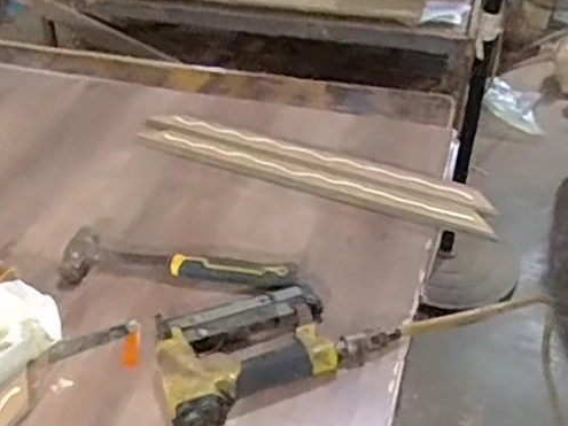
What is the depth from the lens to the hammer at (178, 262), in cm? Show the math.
Edge pixels: (59, 262), (298, 269)
Real span across the line of sight ≈ 28.3 cm
Apparent span = √((298 − 59)² + (269 − 262)²) = 239 px
Focal length ≈ 730 px
Depth = focal length × real span / apparent span = 730 × 28.3 / 239 = 86.4 cm
